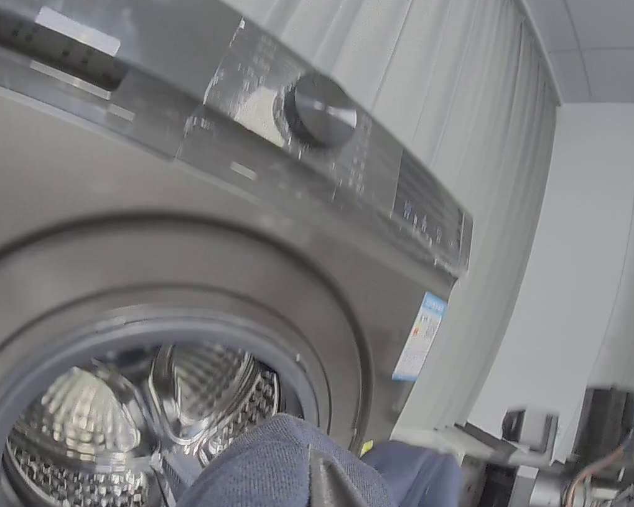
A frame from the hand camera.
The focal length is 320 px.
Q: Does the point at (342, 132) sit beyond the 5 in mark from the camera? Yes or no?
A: yes
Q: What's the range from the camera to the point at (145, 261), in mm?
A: It's roughly 192 mm from the lens.
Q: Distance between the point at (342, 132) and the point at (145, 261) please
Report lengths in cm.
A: Close to 16.7 cm.
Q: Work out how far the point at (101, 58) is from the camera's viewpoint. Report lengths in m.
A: Roughly 0.142 m.
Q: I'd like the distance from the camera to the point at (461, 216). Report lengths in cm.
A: 40.4 cm, roughly.
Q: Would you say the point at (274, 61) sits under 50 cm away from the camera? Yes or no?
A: yes
